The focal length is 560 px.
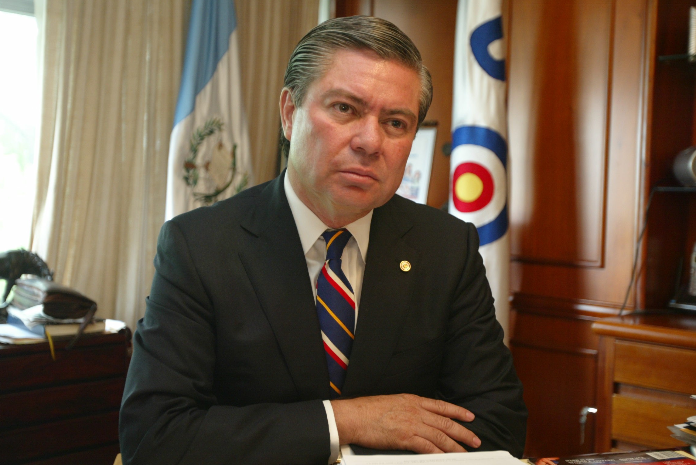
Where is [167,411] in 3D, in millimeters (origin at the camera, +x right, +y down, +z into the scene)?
(-343, 341, 1051)

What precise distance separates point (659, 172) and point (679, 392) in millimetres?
988

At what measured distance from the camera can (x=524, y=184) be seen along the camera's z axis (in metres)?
2.82

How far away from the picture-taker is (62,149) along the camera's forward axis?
2605 millimetres

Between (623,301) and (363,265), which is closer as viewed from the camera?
(363,265)

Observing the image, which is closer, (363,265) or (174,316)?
(174,316)

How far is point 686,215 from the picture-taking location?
2.63 m

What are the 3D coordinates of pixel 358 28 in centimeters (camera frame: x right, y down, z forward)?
(2, -47, 127)

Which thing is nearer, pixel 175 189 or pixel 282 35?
pixel 175 189

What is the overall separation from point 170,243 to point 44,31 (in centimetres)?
189

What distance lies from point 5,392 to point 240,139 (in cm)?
166

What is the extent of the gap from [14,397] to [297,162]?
1471 mm

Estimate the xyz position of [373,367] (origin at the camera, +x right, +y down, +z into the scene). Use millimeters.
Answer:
(57, 310, 1268)

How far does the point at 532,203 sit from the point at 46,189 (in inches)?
92.4

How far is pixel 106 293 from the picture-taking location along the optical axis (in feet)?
9.32

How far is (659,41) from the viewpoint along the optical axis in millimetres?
2447

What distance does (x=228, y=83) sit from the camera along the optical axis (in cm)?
301

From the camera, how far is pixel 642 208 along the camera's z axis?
2.44 m

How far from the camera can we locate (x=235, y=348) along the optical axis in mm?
1231

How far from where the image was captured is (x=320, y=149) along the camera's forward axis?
1.27 meters

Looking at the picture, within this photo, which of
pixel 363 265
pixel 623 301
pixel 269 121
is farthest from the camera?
pixel 269 121

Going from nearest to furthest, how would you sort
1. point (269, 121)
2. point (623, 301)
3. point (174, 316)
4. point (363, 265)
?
point (174, 316) < point (363, 265) < point (623, 301) < point (269, 121)

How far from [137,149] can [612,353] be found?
7.93 ft
